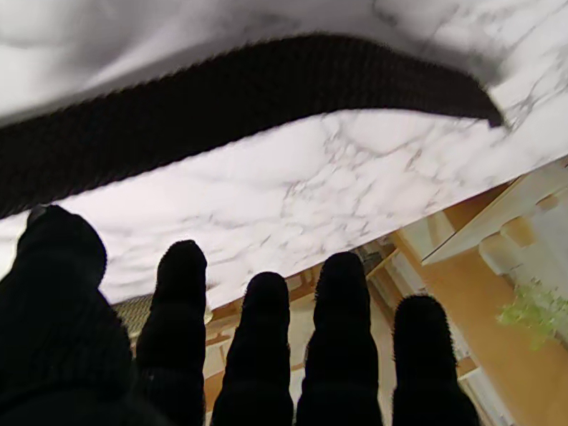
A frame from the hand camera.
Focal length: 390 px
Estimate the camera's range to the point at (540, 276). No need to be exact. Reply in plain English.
Relative to the camera, the point at (540, 276) sits at a depth of 79 centimeters.
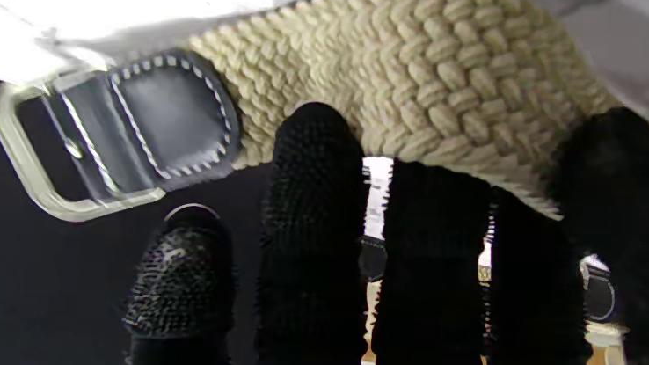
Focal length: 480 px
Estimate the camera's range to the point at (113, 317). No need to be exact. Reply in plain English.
Relative to the camera, the point at (113, 317) sits at a depth of 18 centimeters.
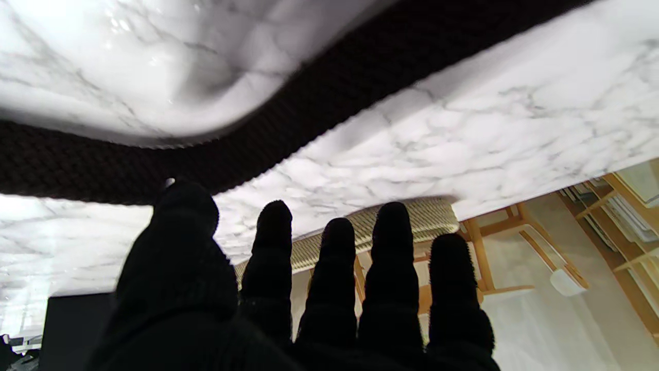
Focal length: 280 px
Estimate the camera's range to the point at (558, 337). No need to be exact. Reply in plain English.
Relative to the camera, the point at (558, 337) sits at a depth of 49 centimeters.
